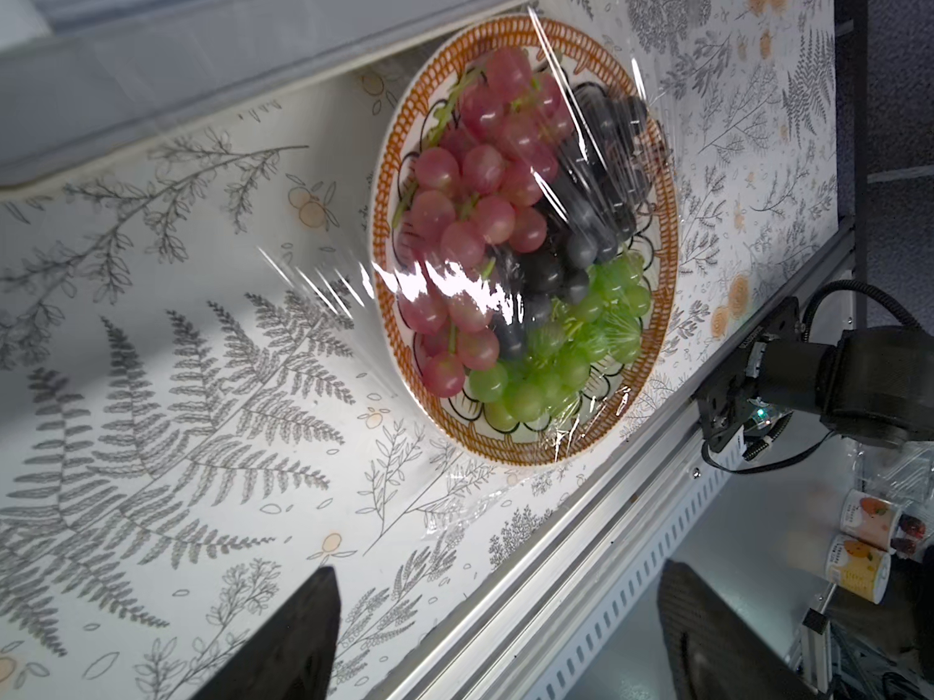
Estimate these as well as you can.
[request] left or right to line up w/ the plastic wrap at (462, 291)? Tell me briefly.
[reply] The plastic wrap? left.
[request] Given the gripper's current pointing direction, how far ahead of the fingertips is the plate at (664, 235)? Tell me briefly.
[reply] Approximately 208mm.
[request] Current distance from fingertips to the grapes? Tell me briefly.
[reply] Around 141mm to the grapes.
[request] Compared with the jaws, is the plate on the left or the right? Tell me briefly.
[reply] That's right.
